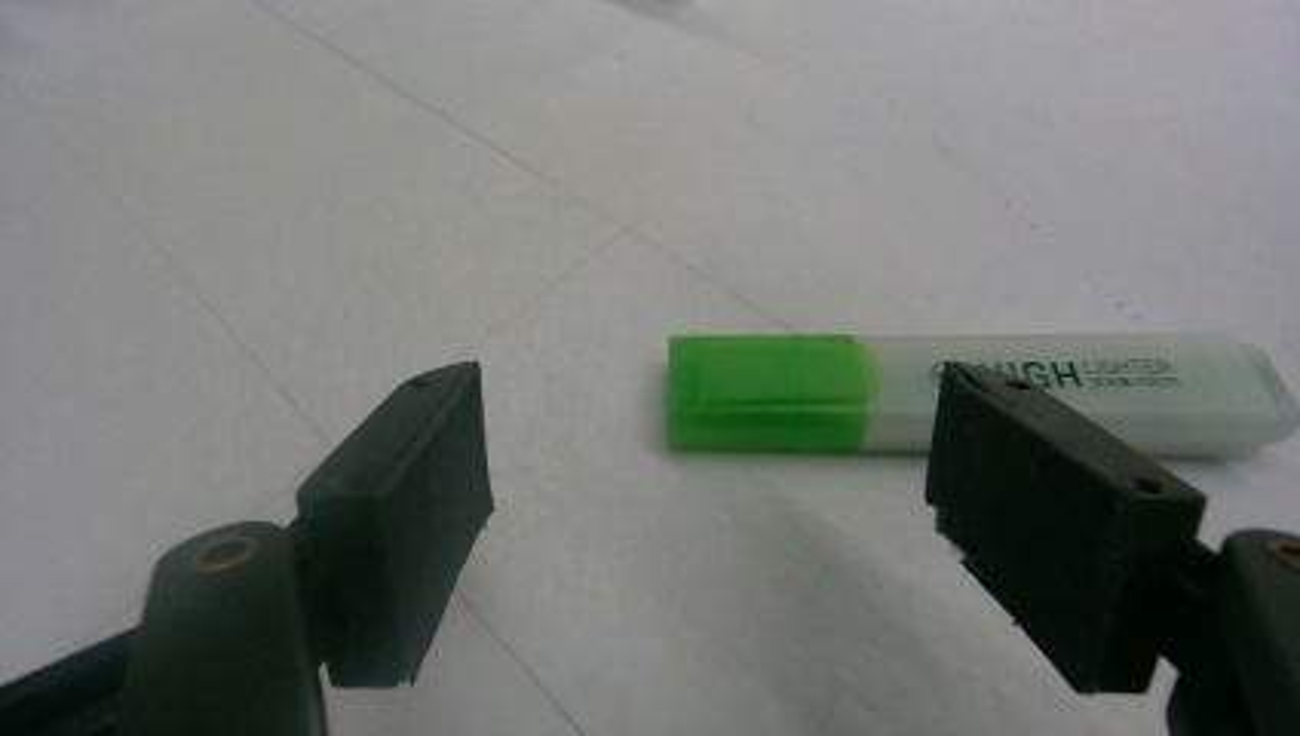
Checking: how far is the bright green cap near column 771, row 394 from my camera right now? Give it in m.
0.137 m
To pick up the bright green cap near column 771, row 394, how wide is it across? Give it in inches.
0.9 in
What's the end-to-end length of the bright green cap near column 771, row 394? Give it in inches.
1.6 in
